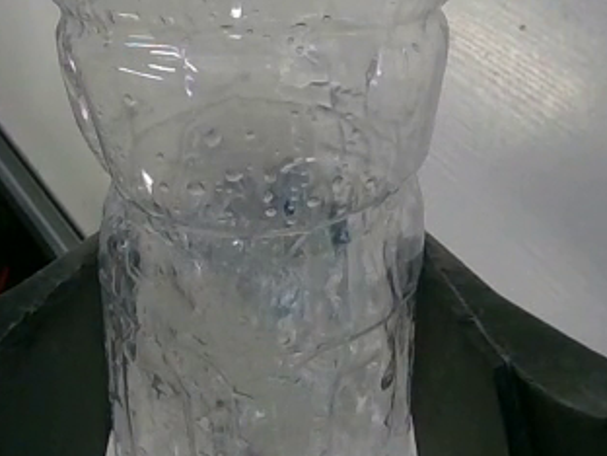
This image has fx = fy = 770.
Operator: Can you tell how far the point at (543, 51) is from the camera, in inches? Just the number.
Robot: 14.7
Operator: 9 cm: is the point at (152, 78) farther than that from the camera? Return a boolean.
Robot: true
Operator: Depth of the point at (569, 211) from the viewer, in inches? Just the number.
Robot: 14.3
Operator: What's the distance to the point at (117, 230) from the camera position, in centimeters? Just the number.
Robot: 13.0
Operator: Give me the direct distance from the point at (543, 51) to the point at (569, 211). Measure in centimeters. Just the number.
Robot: 8.0
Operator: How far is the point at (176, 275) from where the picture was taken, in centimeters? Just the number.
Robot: 12.3
